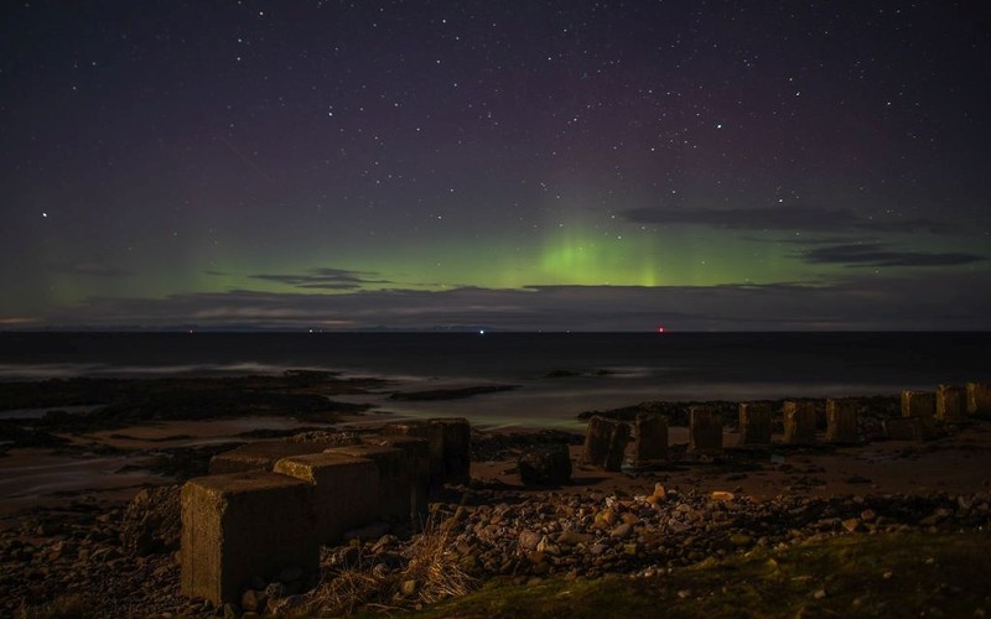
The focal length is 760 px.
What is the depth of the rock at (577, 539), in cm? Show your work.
Edges: (557, 538), (593, 540)
Actual size ≈ 36.2 cm
Size in pixels = √((593 − 557)² + (540 − 538)²) = 36 px
Depth = focal length × actual size ÷ size in pixels = 760 × 36.2 ÷ 36 = 764.2 cm
